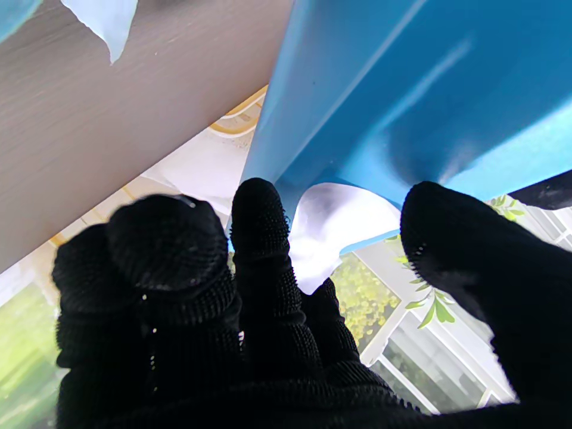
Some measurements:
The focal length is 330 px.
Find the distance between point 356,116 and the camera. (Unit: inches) About 3.8 inches
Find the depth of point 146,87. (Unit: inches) About 12.0 inches
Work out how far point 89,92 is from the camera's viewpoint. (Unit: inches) About 9.6 inches
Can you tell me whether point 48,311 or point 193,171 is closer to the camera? Point 48,311
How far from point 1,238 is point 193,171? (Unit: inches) About 10.4 inches
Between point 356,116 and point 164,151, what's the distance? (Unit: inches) About 18.0 inches
